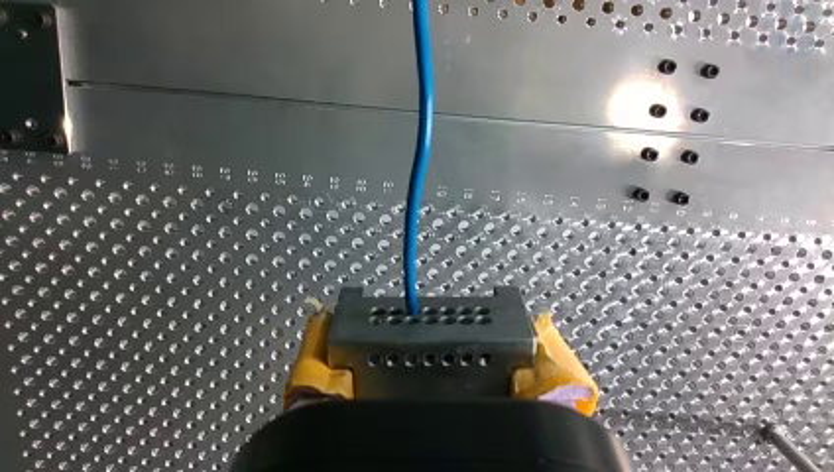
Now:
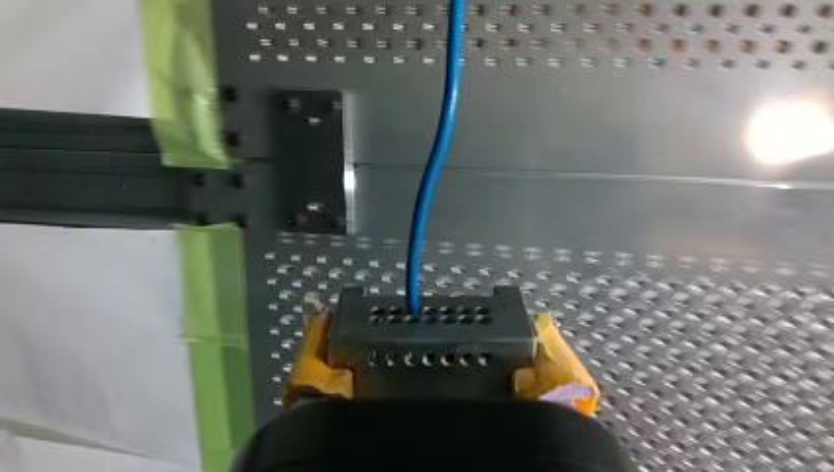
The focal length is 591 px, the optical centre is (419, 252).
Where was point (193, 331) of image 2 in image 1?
out of view
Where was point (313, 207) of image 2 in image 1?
[29, 123]
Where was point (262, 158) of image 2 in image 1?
out of view
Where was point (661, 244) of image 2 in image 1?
[366, 170]
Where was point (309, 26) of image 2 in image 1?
out of view
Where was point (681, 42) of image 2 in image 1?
out of view
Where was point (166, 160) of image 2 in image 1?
out of view
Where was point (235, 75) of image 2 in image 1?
out of view
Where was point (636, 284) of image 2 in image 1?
[347, 206]
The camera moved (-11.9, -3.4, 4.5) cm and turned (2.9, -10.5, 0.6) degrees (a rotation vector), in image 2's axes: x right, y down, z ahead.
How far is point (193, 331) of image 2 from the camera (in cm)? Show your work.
Match in image 1: out of view, so can't triangulate
Depth ≈ 46.9 cm
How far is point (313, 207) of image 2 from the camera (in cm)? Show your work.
Match in image 1: (29, 123)
Lens distortion: small
Without the rotation = (29, 123) rotated by (-2.9, 10.5, -0.6) degrees = (171, 168)
Disparity in x = 171 - 313 = -142 px
Pixels from centre = 171 - 419 = -248 px
Depth = (focal length * move right - pixels from centre * move ahead) / disparity = (591 * (-11.9) - (-248) * 4.5) / (-142) = (-7032.9 - (-1116)) / (-142) = -5916.9 / (-142) = 41.7 cm
